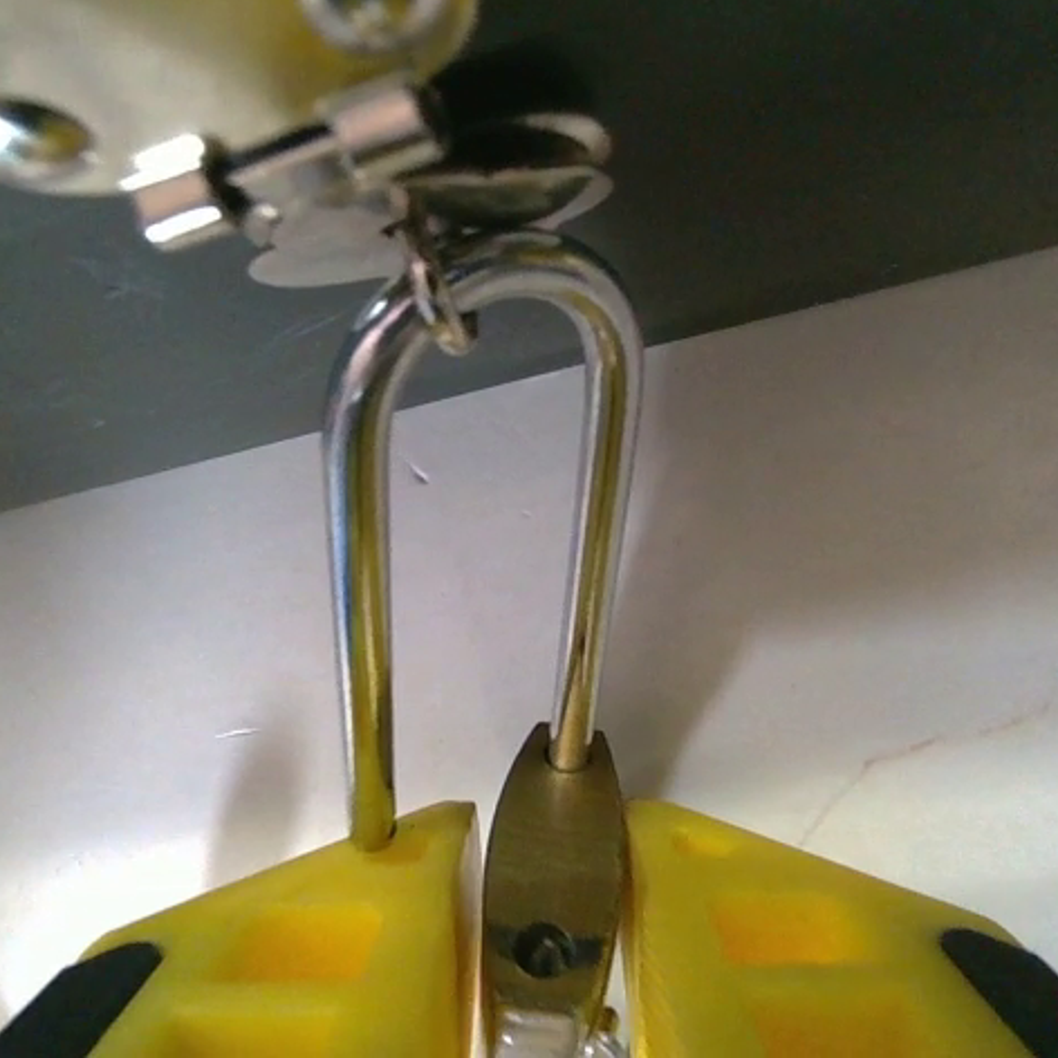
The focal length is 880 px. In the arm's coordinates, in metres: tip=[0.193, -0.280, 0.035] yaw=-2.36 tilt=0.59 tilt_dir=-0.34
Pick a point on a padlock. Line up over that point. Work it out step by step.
Padlock: pixel (557, 846)
Where the gripper would land: (548, 842)
Offset right in the image ≈ 0.004 m
Offset up in the image ≈ 0.002 m
Image right, in the arm's axes = (cos(yaw), sin(yaw)) = (cos(-2.36), sin(-2.36)) = (-0.710, -0.704)
Image up, in the arm's axes = (-sin(yaw), cos(yaw)) = (0.704, -0.710)
Move = offset right × image right + offset up × image up = 0.004 × (-0.710, -0.704) + 0.002 × (0.704, -0.710) = (-0.001, -0.004) m
New position = tip + move = (0.193, -0.280) + (-0.001, -0.004) = (0.192, -0.284) m
Length of the move = √((-0.001)² + (-0.004)²) = 0.004 m
Lined up already (within 0.02 m)? 0.004 < 0.02, so yes
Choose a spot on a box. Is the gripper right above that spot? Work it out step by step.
Box: pixel (891, 95)
Where the gripper would land: (548, 842)
Offset right in the image ≈ 0.033 m
Offset up in the image ≈ 0.056 m
Image right, in the arm's axes = (cos(yaw), sin(yaw)) = (cos(-2.36), sin(-2.36)) = (-0.710, -0.704)
Image up, in the arm's axes = (-sin(yaw), cos(yaw)) = (0.704, -0.710)
Move = offset right × image right + offset up × image up = 0.033 × (-0.710, -0.704) + 0.056 × (0.704, -0.710) = (0.016, -0.063) m
New position = tip + move = (0.193, -0.280) + (0.016, -0.063) = (0.209, -0.343) m
Length of the move = √(0.016² + (-0.063)²) = 0.065 m
Lined up (within 0.02 m)? 0.065 ≥ 0.02, so no
